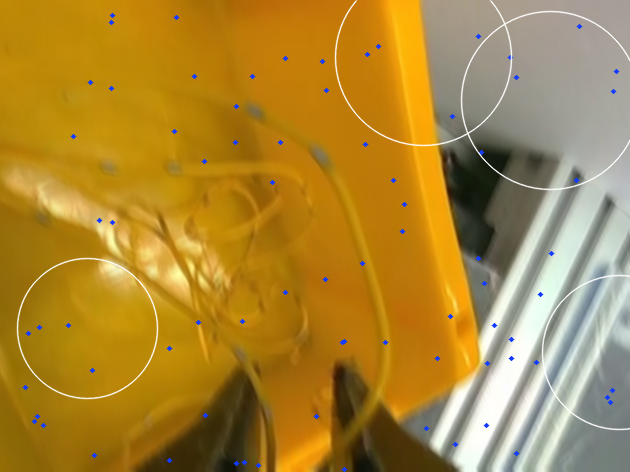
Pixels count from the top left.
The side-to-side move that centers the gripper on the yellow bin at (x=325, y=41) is 8 mm to the right.
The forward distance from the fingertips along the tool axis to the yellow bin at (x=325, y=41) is 72 mm.
